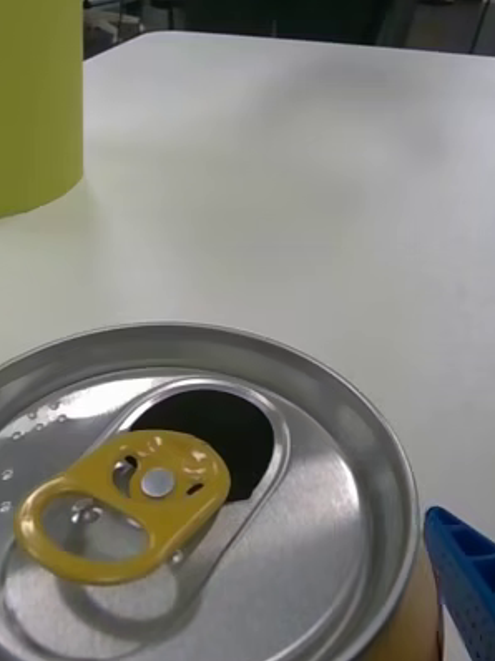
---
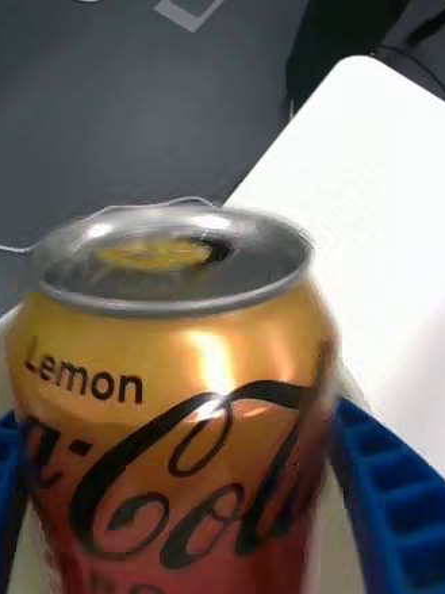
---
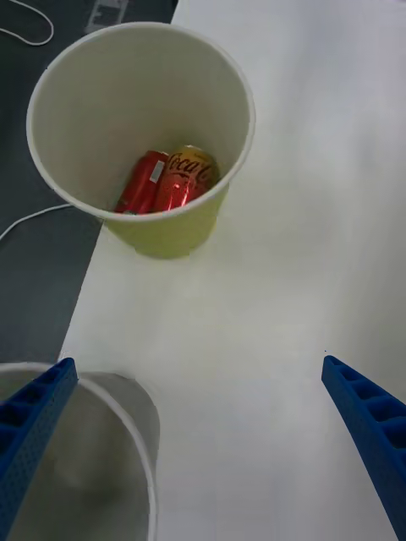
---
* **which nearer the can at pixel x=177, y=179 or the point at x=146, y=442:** the point at x=146, y=442
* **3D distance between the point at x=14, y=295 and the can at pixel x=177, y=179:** 110.0 cm
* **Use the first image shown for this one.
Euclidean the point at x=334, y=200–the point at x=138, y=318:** 18.2 cm
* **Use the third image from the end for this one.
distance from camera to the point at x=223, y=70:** 71.7 cm
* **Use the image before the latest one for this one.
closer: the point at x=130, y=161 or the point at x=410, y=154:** the point at x=410, y=154
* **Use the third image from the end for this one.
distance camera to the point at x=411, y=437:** 25.4 cm
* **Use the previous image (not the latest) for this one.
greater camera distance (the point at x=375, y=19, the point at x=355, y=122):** the point at x=375, y=19
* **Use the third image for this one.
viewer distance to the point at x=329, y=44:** 61.7 cm
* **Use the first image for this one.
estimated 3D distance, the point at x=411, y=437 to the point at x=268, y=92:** 48.5 cm
